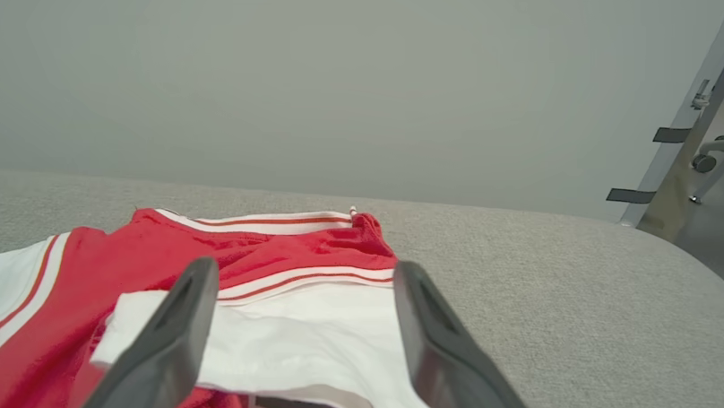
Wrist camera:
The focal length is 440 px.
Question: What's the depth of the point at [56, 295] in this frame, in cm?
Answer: 21.7

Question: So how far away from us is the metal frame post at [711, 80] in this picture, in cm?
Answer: 62.2

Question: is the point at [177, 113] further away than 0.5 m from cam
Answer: Yep.

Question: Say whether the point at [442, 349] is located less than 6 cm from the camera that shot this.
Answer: Nope.

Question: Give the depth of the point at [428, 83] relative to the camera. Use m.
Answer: 0.598

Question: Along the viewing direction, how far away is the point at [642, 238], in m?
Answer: 0.440

